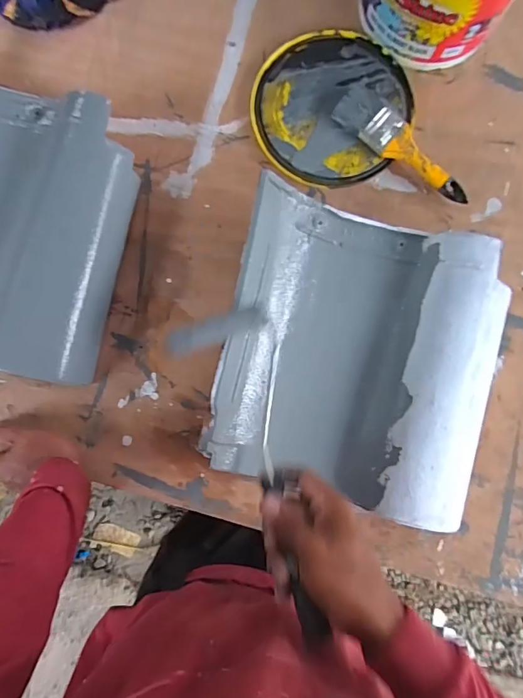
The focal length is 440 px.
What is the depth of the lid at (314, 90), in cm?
54.4
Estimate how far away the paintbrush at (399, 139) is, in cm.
52.5
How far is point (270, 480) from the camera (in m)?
0.380
